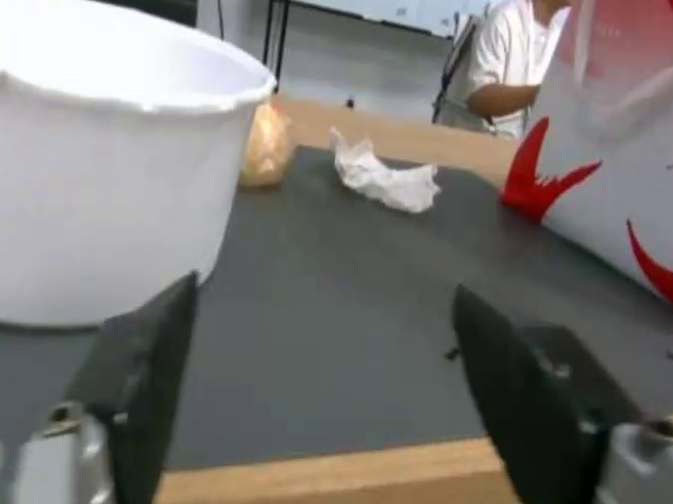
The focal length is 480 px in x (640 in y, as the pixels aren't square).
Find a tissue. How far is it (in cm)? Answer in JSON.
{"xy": [408, 191], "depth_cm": 45.6}
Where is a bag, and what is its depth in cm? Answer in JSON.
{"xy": [641, 158], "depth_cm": 40.8}
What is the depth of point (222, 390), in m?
0.226
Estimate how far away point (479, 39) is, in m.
2.078
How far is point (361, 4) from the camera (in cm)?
277.4
